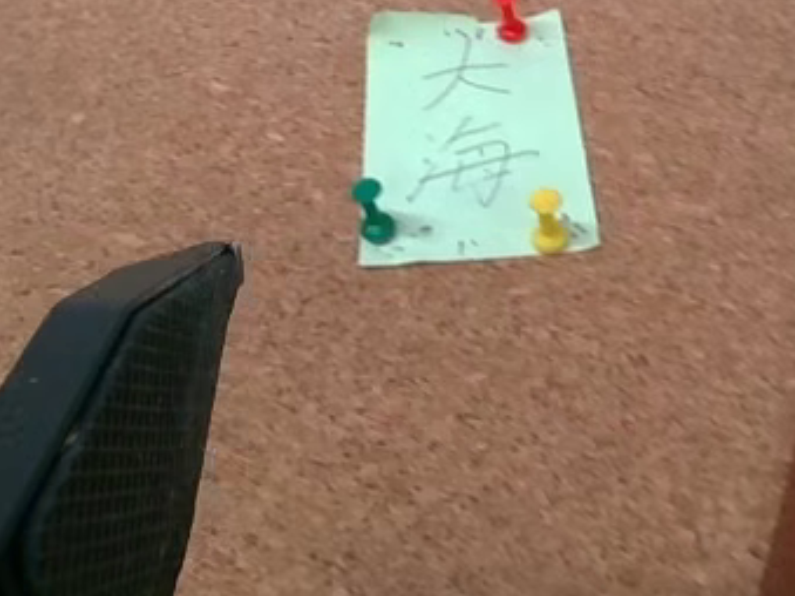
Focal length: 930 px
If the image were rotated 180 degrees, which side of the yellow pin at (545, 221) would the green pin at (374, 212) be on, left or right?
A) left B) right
B
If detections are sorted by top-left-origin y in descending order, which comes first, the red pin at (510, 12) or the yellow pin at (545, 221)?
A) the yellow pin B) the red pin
A
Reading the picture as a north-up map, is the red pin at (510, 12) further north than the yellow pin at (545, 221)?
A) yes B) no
A
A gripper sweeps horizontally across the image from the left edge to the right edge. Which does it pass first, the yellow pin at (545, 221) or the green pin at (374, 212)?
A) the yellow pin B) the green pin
B
